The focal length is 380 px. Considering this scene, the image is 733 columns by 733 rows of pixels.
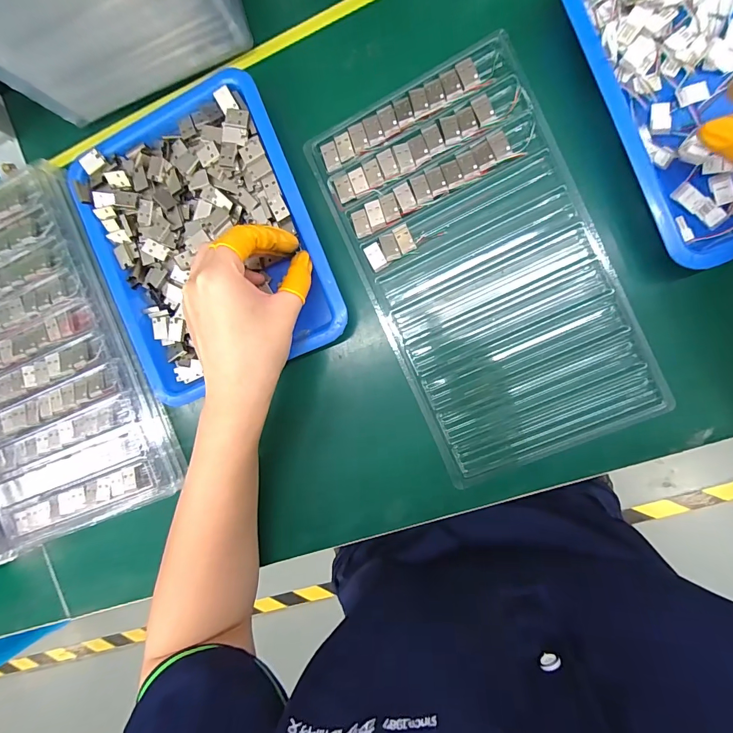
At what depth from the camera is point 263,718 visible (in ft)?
0.682

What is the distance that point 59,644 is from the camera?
1393 mm

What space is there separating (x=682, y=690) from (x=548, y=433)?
5.91 inches

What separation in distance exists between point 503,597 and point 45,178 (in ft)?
1.548

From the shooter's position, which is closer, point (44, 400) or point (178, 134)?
point (178, 134)

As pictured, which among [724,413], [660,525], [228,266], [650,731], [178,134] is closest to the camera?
[650,731]

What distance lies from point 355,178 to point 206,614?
0.336 m

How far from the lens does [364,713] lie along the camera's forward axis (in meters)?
0.195

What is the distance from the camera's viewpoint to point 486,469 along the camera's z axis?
0.293m

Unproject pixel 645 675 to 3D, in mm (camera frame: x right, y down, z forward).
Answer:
(135, 150, 184)

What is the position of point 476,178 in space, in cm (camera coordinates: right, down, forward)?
(8.0, -13.6, 27.5)

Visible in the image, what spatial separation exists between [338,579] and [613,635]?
0.331 meters

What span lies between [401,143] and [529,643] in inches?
12.99

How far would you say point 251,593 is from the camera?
31.1 centimetres

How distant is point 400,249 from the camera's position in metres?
0.286

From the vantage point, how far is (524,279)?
11.26 inches

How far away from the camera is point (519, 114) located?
0.882ft

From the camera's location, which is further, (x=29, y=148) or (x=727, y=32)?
(x=29, y=148)

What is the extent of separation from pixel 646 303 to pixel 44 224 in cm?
48.0

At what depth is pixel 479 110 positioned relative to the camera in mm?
271

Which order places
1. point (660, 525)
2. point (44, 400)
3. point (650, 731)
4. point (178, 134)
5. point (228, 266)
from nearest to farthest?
1. point (650, 731)
2. point (228, 266)
3. point (178, 134)
4. point (44, 400)
5. point (660, 525)

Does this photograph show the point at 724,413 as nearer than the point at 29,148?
Yes

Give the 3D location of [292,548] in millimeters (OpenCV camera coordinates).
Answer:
(-62, 153, 319)
